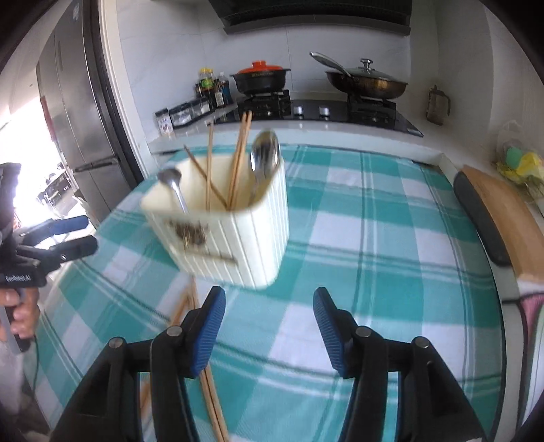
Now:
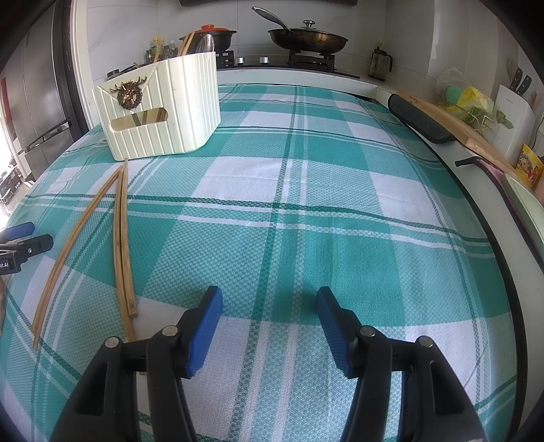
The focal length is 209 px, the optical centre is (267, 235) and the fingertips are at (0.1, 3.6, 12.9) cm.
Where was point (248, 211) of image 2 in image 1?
[314, 382]
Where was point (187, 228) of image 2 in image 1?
[266, 391]
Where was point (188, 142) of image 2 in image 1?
[259, 280]
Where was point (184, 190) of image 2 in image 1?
[261, 346]
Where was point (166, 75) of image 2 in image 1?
[234, 232]
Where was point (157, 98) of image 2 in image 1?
[225, 247]
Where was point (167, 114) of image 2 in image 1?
[237, 261]
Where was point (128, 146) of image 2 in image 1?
[193, 266]
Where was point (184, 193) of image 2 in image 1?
[262, 351]
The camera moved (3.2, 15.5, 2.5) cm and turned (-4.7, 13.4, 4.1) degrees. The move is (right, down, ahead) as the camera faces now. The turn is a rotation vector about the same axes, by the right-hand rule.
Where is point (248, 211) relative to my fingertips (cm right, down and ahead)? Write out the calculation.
Same point in image 1: (314, 382)
Lens distortion: too large to triangulate
Depth by eye ≈ 17.1 cm
Right of the camera = (x − centre x) × depth ÷ focal length = (248 − 267) × 17.1 ÷ 209 = -1.6 cm
Down from the camera = (y − centre y) × depth ÷ focal length = (211 − 235) × 17.1 ÷ 209 = -2.0 cm
Offset = (right, down, depth) − fingertips = (-1.6, -2.0, 17.1) − (0.1, 3.6, 12.9) = (-1.7, -5.6, 4.2) cm
Between the fingers? no
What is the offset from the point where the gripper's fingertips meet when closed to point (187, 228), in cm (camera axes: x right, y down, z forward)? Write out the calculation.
Same point in image 1: (266, 391)
Lens distortion: too large to triangulate
Depth by eye ≈ 15.8 cm
Right of the camera ≈ -6.4 cm
Down from the camera ≈ -0.5 cm
Offset = (right, down, depth) − fingertips = (-6.4, -0.5, 15.8) − (0.1, 3.6, 12.9) = (-6.5, -4.1, 2.9) cm
Between the fingers? no
